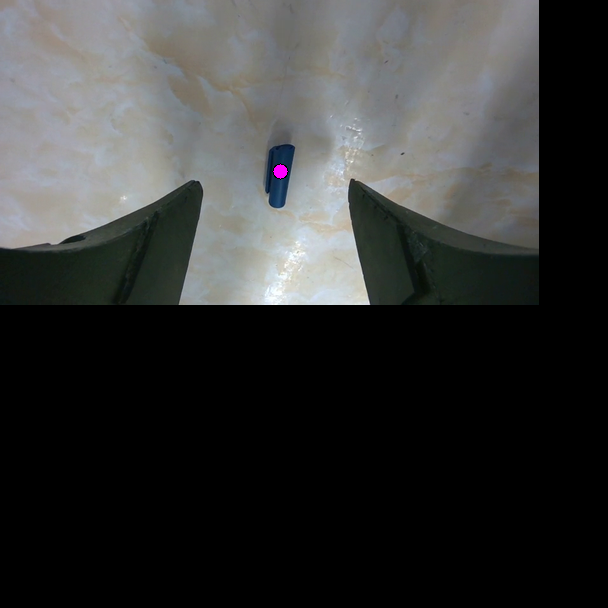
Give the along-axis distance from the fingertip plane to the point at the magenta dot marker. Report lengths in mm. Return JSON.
{"answer_mm": 16}
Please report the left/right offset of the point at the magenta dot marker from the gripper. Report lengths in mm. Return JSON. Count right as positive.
{"right_mm": 3}
